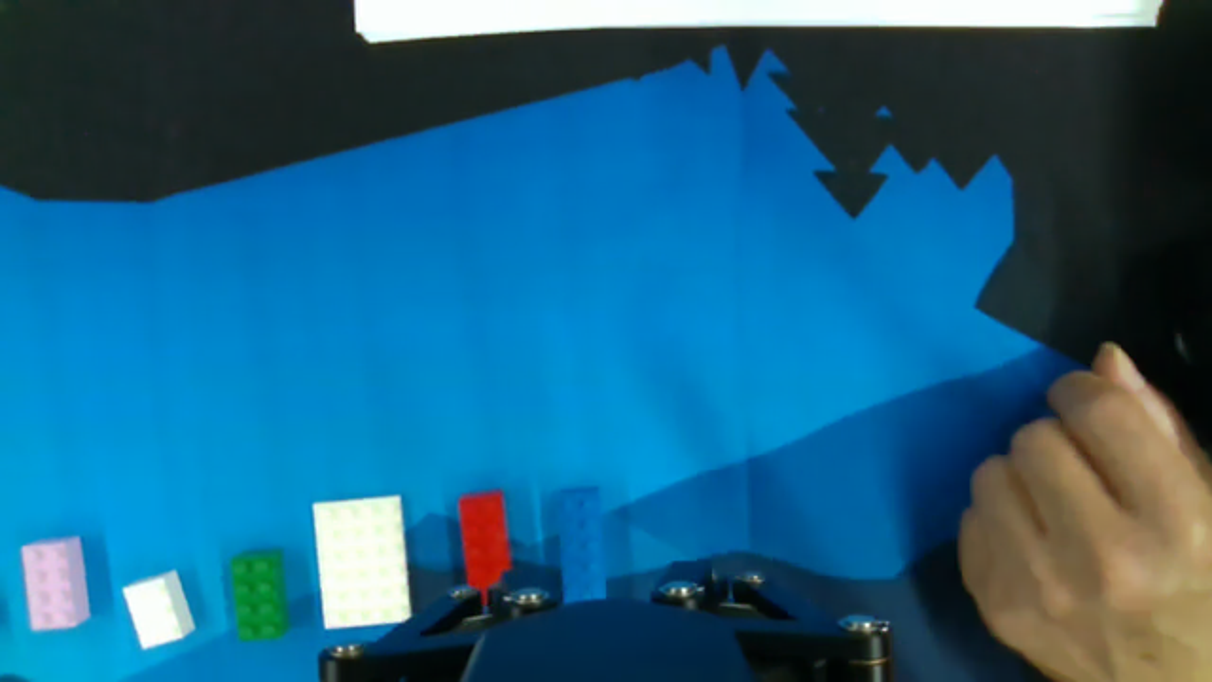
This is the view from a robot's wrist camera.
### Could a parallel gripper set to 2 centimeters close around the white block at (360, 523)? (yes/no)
No

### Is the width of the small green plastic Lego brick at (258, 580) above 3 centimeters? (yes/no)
No

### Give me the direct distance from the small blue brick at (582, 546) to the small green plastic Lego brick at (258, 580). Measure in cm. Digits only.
12.0

